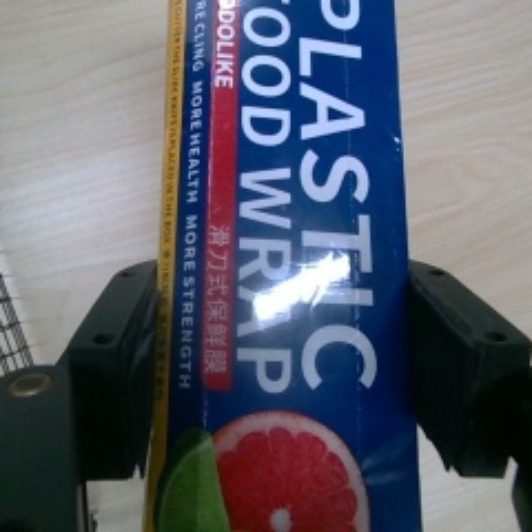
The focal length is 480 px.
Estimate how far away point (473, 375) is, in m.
0.072
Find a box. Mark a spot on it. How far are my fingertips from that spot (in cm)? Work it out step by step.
Where the fingertips would meet: at (271, 298), depth ≈ 11.4 cm
Box: at (284, 437), depth ≈ 8.0 cm
Ahead = object depth - fingertip depth = 8.0 - 11.4 = -3.4 cm
Right of the fingertips ≈ -0.1 cm
Down from the fingertips ≈ 2.1 cm
Straight-line distance = √(ahead² + right² + down²) = √((-3.4)² + (-0.1)² + 2.1²) = 4.0 cm
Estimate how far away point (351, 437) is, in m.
0.082
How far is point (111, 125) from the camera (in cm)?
26.3
